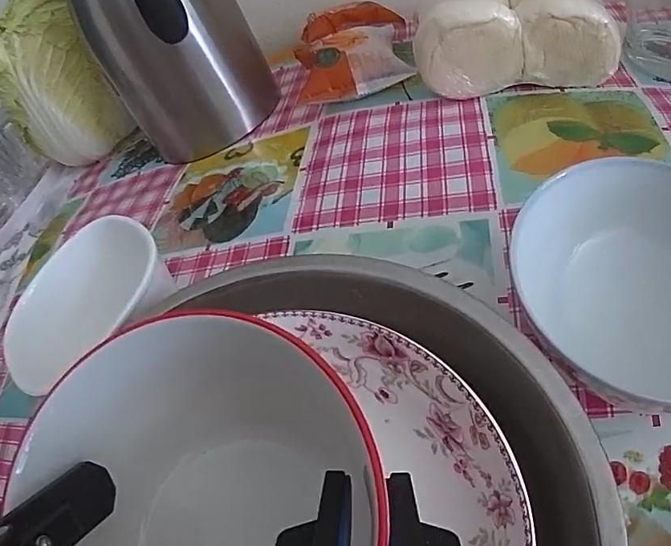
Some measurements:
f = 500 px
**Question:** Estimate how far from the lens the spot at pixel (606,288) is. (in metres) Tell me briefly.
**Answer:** The estimated depth of the spot at pixel (606,288) from the camera is 0.184m.

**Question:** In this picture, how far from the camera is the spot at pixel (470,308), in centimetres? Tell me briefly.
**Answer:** The spot at pixel (470,308) is at a depth of 15.9cm.

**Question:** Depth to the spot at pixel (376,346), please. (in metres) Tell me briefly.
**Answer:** The spot at pixel (376,346) appears at a camera distance of 0.172m.

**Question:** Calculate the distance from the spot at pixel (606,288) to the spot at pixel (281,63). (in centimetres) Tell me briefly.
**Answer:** Straight-line distance, the spot at pixel (606,288) to the spot at pixel (281,63): 42.1cm.

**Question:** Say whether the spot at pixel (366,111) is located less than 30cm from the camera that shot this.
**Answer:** No.

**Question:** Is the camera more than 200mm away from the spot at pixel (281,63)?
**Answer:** Yes.

